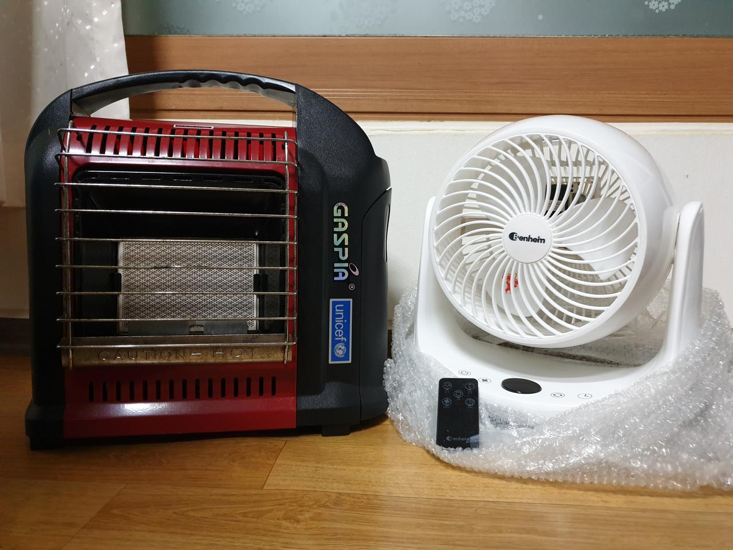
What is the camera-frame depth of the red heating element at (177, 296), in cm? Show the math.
Edges: (175, 122), (175, 434)
Physical span across the line of sight: about 30.0 cm
Apparent span = 434 - 122 = 312 px
Focal length: about 550 px
Distance from the camera = focal length * physical span / apparent span = 550 * 30.0 / 312 = 52.9 cm
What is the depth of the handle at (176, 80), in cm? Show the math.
Edges: (69, 94), (294, 87)
Physical span across the line of sight: about 23.7 cm
Apparent span = sqrt((294 - 69)^2 + (94 - 87)^2) = 225 px
Distance from the camera = focal length * physical span / apparent span = 550 * 23.7 / 225 = 57.9 cm
